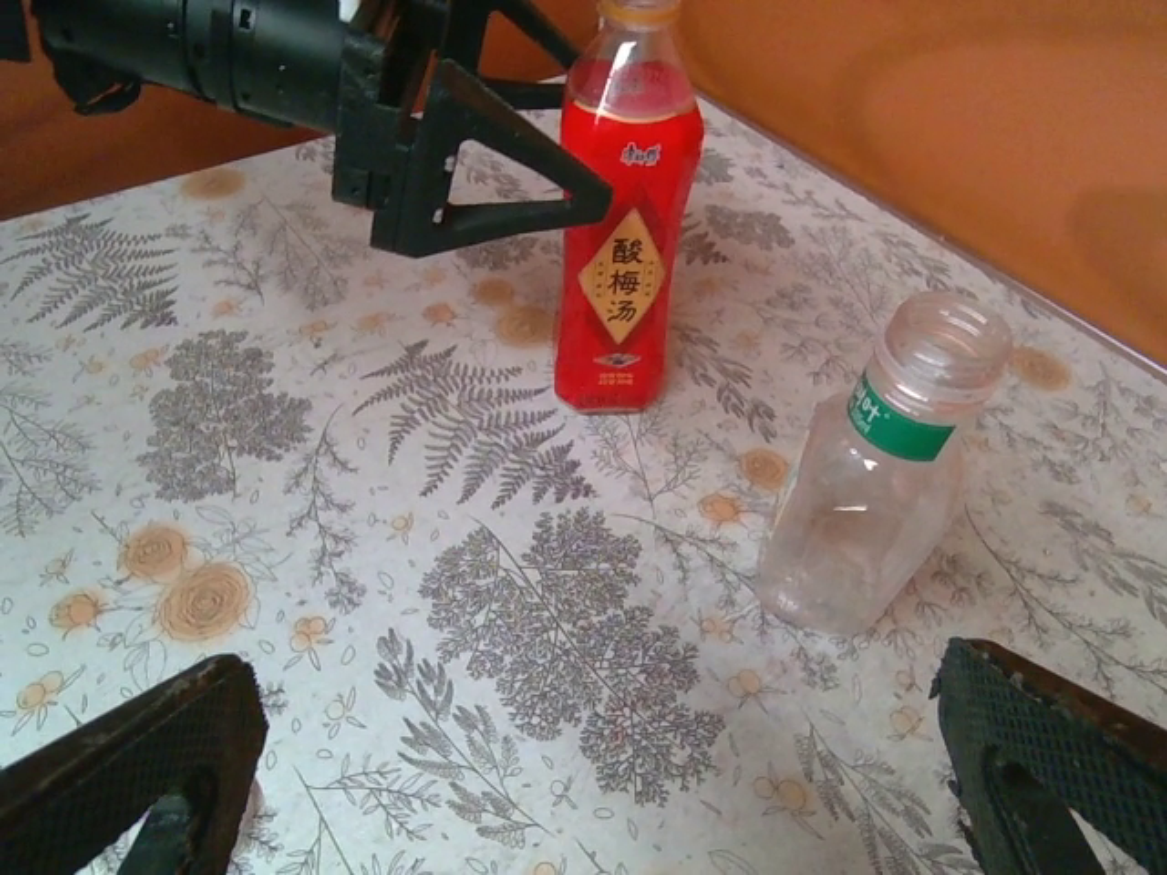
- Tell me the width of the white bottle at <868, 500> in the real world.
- 0.059 meters
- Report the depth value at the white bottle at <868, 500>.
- 0.262 meters
